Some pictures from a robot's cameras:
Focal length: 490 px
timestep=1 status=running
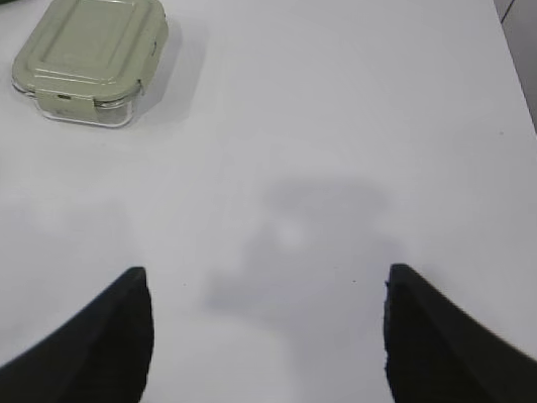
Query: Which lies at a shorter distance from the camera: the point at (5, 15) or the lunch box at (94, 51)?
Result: the lunch box at (94, 51)
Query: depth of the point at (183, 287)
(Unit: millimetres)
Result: 360 mm
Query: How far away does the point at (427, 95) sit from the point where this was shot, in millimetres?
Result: 499 mm
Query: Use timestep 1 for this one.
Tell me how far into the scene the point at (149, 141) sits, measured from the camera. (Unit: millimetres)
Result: 434 mm
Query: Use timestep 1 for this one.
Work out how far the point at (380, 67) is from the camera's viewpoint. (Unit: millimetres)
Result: 516 mm
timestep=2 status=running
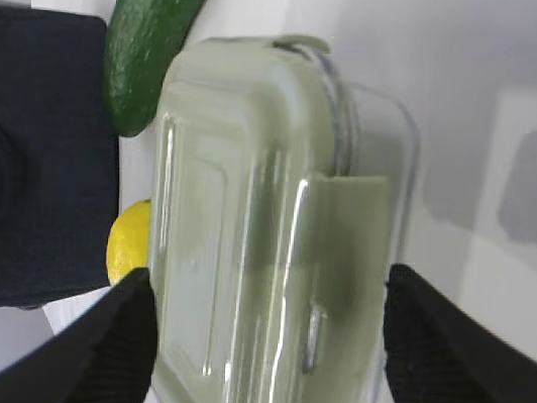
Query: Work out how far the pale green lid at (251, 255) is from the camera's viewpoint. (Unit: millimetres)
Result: 125 mm
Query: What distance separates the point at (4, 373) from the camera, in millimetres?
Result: 76 mm
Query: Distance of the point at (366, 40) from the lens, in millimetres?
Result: 170 mm
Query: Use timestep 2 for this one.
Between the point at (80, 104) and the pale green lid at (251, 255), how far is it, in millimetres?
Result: 325 mm
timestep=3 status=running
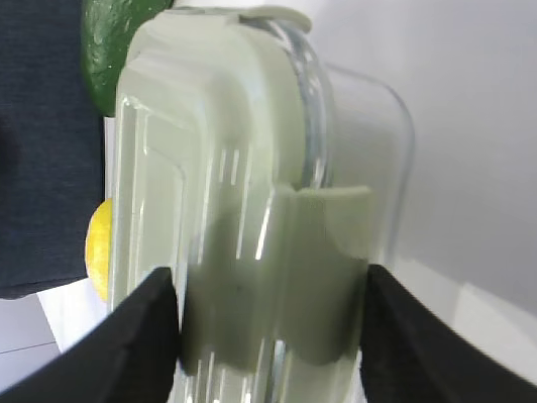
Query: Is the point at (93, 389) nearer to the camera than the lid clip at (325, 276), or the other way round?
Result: the point at (93, 389)
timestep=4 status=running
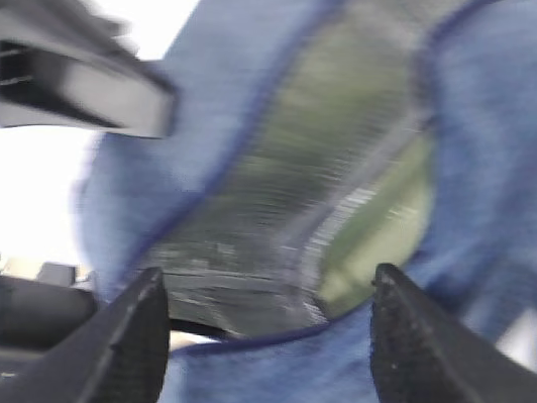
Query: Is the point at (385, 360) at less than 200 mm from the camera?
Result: yep
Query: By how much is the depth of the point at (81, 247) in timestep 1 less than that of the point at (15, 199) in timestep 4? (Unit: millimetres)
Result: 439 mm
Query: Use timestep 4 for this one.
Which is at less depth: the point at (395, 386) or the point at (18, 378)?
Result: the point at (18, 378)
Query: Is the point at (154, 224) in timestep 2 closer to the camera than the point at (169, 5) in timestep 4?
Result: yep
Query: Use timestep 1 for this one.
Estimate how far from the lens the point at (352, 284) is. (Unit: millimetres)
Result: 374 mm
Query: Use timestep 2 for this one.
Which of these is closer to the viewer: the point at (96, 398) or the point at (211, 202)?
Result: the point at (96, 398)
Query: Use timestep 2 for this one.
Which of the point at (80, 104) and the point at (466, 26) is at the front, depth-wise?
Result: the point at (466, 26)
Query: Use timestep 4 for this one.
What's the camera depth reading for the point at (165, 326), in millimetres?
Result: 117 mm
